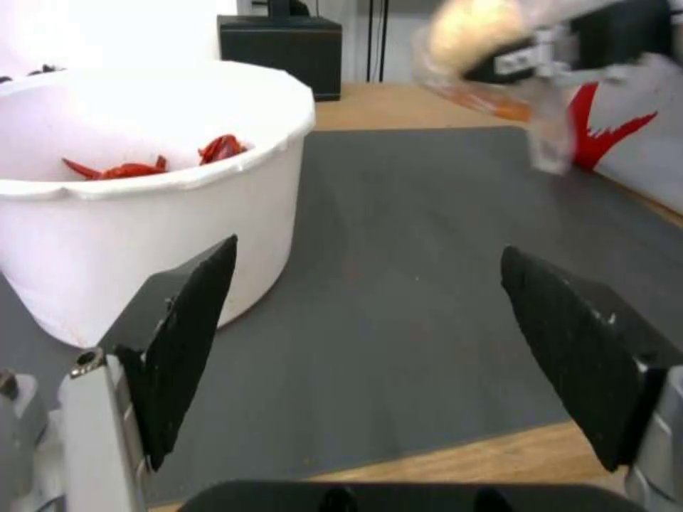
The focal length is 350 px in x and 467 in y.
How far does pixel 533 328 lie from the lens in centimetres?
11.3

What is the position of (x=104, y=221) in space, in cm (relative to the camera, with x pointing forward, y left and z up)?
(17.1, 11.8, 1.4)

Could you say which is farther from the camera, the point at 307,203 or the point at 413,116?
the point at 413,116

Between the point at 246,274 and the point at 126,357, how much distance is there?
15.0cm

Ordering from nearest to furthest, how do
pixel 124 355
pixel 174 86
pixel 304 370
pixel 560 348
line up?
pixel 124 355, pixel 560 348, pixel 304 370, pixel 174 86

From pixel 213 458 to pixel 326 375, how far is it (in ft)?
0.227

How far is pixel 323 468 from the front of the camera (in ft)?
0.552

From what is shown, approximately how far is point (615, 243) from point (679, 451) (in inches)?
12.70

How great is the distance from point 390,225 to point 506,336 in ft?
0.436

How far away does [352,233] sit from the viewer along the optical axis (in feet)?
1.041

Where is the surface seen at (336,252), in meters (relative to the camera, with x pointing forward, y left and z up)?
(0.295, 0.004, 0.004)

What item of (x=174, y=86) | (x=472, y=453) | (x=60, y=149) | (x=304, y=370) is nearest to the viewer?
(x=472, y=453)

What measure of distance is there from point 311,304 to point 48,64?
0.724m

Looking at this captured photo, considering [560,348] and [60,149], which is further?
[60,149]

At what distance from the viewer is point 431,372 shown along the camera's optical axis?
0.211 m

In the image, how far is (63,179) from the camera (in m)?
0.287

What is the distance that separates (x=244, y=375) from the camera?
0.204 metres

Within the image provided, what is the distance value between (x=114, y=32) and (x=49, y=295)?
0.620m

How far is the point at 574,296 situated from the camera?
3.73 inches

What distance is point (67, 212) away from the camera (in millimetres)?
166

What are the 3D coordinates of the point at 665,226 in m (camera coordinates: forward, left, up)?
(0.349, -0.333, 0.024)

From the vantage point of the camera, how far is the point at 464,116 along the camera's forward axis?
0.591m

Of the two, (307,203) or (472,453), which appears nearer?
(472,453)
